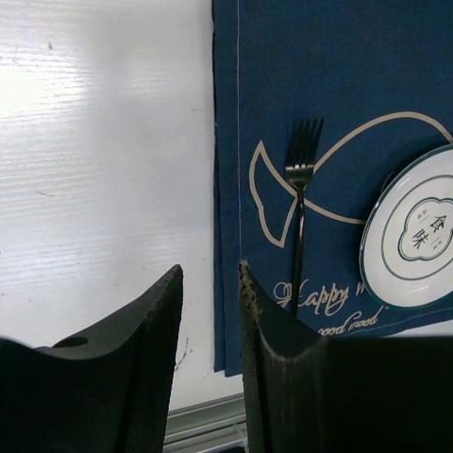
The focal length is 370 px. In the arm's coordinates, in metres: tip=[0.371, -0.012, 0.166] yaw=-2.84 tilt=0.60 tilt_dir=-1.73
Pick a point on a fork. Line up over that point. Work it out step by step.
Fork: at (304, 145)
Going straight down, the gripper lands at: (159, 184)
Error right in the picture ≈ 0.120 m
Error up in the picture ≈ 0.026 m
Picture right, in the arm's axes = (cos(yaw), sin(yaw)) = (cos(-2.84), sin(-2.84)) = (-0.955, -0.297)
Picture up, in the arm's axes = (-sin(yaw), cos(yaw)) = (0.297, -0.955)
Move = error right × picture right + error up × picture up = 0.120 × (-0.955, -0.297) + 0.026 × (0.297, -0.955) = (-0.107, -0.060) m
Goal = tip + move = (0.371, -0.012) + (-0.107, -0.060) = (0.264, -0.072) m
Distance to move = √((-0.107)² + (-0.060)²) = 0.123 m
Lined up to begin with (within 0.02 m)? 0.123 ≥ 0.02, so no
